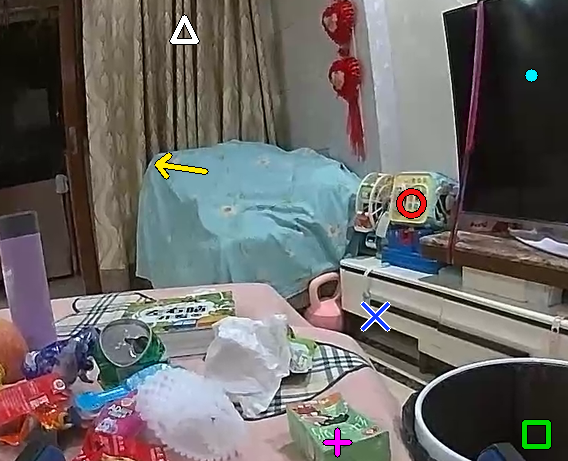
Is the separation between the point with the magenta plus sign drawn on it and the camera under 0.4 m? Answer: yes
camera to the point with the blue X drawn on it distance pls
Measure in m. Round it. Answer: 1.8 m
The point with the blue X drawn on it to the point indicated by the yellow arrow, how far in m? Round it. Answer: 1.4 m
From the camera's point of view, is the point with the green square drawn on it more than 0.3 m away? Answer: yes
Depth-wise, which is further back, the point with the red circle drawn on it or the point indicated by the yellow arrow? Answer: the point indicated by the yellow arrow
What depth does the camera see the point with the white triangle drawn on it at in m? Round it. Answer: 2.6 m
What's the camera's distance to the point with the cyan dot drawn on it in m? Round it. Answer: 1.2 m
